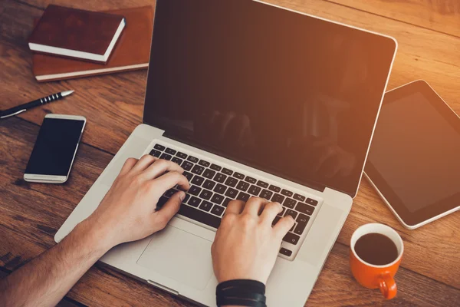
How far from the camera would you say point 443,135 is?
115.2 centimetres
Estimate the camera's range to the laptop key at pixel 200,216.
109.1 centimetres
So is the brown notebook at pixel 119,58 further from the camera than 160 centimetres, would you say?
No
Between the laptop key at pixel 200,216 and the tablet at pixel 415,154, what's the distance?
32.8 centimetres
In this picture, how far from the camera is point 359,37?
99.8 centimetres
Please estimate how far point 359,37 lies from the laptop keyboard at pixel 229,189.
28.6 centimetres
